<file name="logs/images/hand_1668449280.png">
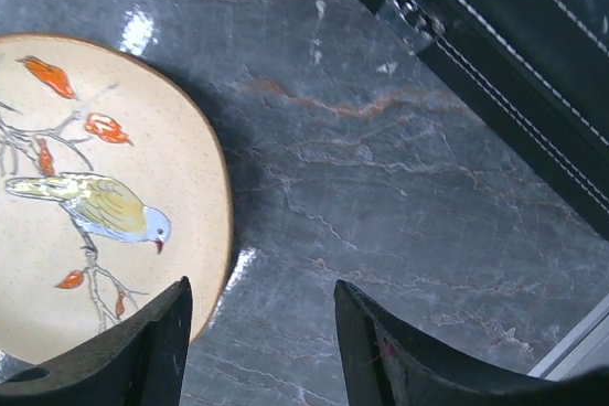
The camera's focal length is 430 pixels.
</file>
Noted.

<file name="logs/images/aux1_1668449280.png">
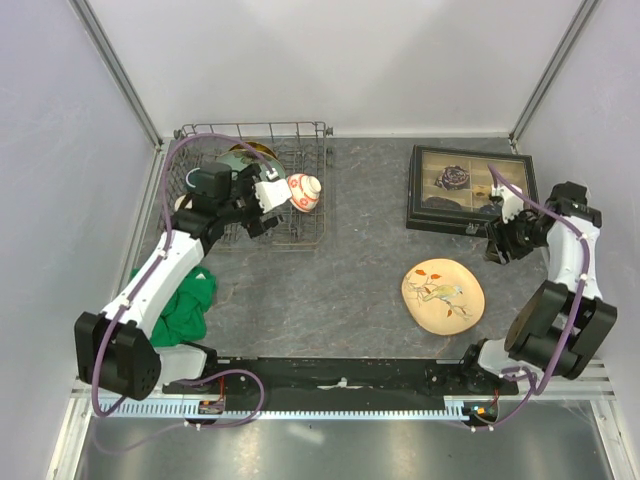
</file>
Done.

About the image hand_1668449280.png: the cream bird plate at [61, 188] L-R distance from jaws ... Left: 12.2 centimetres
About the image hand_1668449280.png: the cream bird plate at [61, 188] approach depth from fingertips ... 10.8 centimetres
